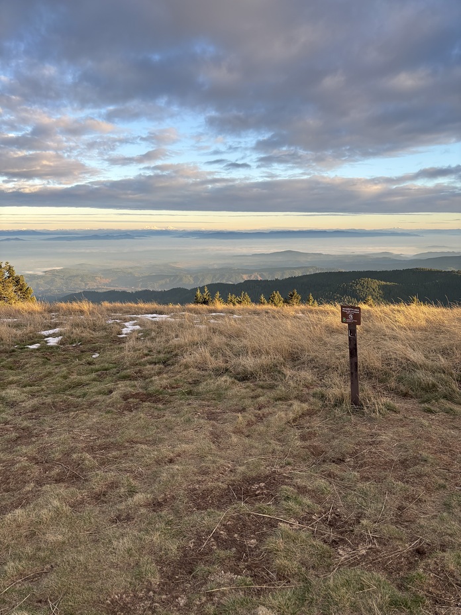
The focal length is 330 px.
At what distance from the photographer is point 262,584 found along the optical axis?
2.45 meters

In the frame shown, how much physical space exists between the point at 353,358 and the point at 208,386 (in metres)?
2.85

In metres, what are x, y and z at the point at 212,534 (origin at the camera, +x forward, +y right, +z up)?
(2.95, -0.16, -2.01)

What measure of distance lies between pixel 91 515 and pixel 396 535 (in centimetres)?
280

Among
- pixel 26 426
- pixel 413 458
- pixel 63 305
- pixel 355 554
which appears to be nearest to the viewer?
pixel 355 554

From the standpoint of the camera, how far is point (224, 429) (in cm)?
493

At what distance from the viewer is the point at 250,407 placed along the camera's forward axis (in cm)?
571

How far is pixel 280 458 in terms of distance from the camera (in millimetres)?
4184

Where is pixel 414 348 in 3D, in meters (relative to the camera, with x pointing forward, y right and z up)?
(7.63, 4.23, -0.95)

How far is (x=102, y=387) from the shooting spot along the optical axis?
673 centimetres

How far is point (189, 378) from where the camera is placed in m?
7.25

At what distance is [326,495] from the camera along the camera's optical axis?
3453 mm

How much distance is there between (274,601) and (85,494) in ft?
7.34

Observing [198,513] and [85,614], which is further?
[198,513]

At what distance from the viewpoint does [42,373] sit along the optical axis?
759 centimetres

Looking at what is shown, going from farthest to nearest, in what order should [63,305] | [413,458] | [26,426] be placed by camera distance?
[63,305], [26,426], [413,458]

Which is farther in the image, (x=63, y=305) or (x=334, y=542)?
(x=63, y=305)

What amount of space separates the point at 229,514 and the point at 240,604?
35.4 inches

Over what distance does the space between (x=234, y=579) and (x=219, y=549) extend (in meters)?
0.31

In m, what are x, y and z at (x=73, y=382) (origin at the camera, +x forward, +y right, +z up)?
(7.05, -3.33, -1.58)

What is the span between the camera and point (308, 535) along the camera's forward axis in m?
2.90

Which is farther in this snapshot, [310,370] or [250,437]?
[310,370]

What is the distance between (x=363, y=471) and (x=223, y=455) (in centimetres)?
168
